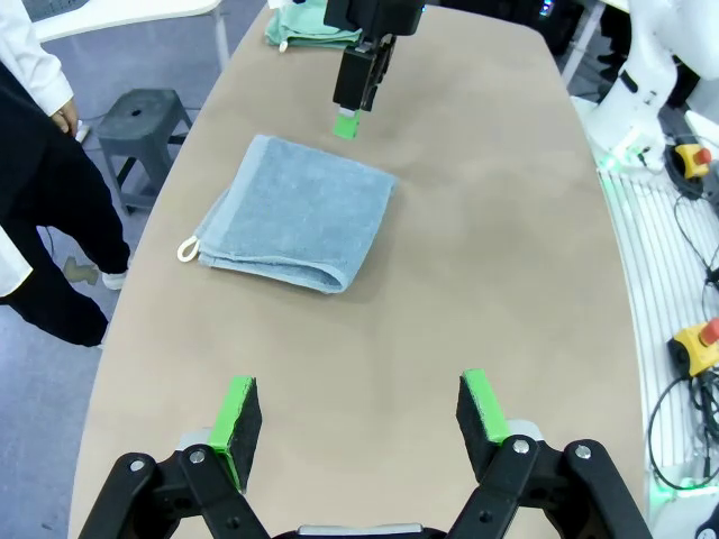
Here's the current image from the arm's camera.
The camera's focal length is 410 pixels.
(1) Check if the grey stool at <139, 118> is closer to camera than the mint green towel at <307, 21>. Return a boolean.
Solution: False
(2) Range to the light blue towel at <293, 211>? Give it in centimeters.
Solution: The depth is 45.5 centimeters.
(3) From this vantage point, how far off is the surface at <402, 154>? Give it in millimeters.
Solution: Roughly 510 millimeters from the viewpoint.
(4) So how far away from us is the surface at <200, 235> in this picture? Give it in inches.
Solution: It's about 17.2 inches away.
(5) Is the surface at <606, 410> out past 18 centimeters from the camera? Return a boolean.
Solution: True
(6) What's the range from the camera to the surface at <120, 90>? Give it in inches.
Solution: Its depth is about 73.6 inches.
